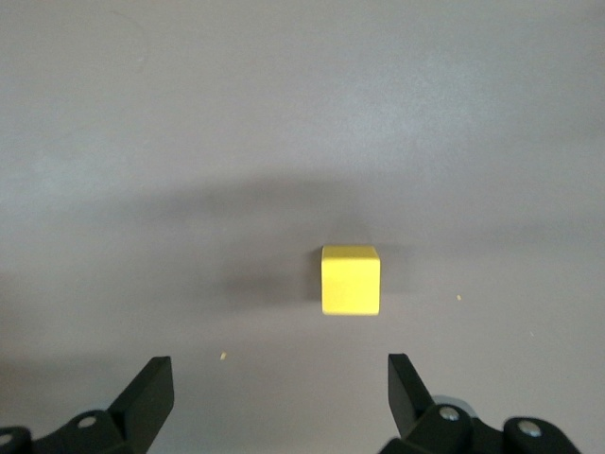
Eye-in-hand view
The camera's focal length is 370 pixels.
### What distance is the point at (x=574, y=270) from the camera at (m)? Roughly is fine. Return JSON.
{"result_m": 0.34}

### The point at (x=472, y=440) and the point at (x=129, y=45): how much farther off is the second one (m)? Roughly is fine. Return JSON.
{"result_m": 0.23}

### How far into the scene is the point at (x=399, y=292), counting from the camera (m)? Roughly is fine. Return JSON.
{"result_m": 0.36}

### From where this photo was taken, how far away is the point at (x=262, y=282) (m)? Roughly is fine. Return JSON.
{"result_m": 0.37}

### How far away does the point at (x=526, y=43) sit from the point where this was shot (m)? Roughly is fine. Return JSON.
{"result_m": 0.31}

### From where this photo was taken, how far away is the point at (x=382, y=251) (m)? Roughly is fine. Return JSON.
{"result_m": 0.35}

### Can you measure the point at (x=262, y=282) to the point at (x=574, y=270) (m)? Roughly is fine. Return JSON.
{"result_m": 0.30}

